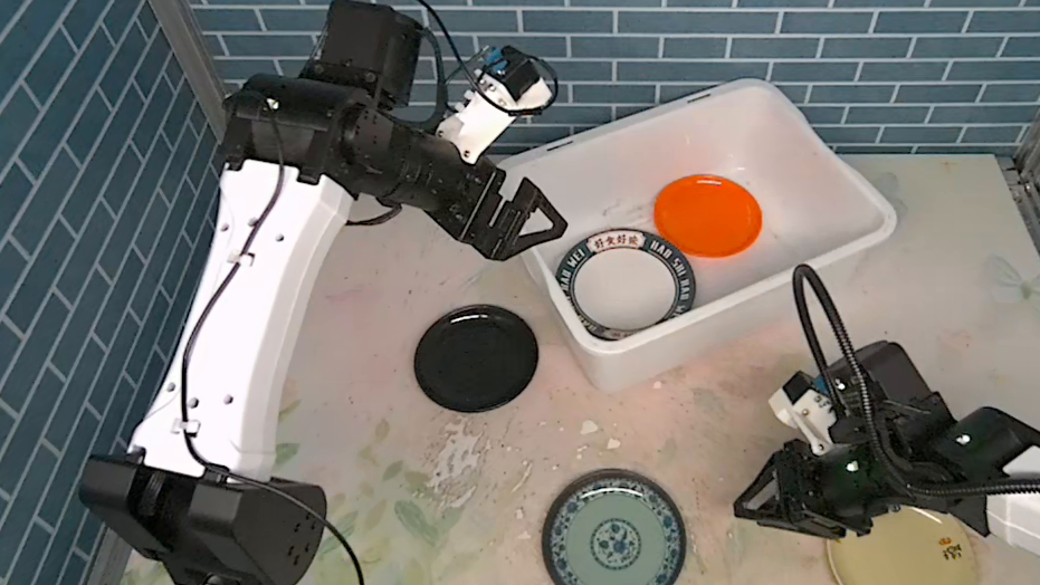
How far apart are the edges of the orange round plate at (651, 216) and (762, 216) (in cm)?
15.4
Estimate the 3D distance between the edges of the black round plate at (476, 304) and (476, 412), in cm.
12.9
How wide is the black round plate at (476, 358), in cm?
15.2
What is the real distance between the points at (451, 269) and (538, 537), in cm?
38.7
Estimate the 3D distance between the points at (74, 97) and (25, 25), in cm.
9.7
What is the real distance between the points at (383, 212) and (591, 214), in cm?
54.5
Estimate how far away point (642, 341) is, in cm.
86.3
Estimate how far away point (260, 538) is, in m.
0.456
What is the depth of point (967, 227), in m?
1.232
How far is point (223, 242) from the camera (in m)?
0.472
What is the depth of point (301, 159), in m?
0.481
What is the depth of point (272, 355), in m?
0.471
